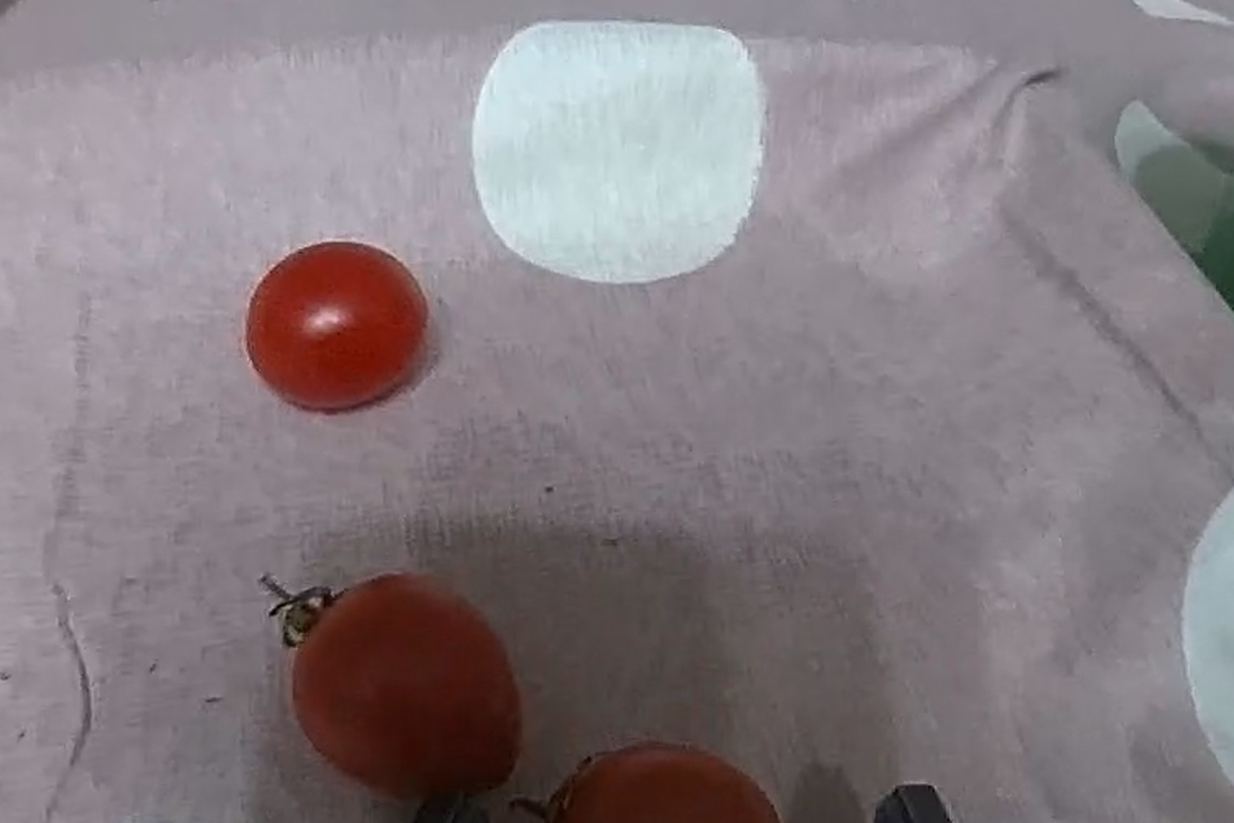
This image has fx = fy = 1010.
If the camera rolled a half turn around its lens axis, which side of the image would the red fruit located at 406,697 be on, left or right?
right
Drag the small red tomato located at 342,313 horizontally toward the nearest side edge of the frame. Which of its sides is at the back, left or right?
right
Which side of centre would the red fruit located at 406,697 appear on in a copy of this photo wrongly mirrored left-to-right once, left or right?
right
